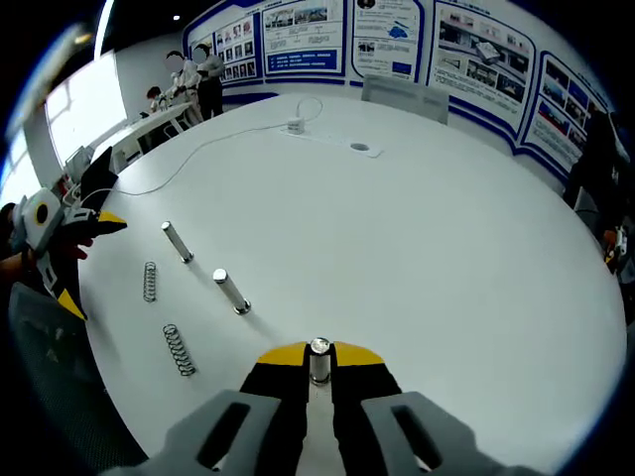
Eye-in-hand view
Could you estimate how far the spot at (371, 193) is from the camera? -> 11.8in
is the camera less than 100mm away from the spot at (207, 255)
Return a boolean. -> false
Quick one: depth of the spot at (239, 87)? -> 94.8in
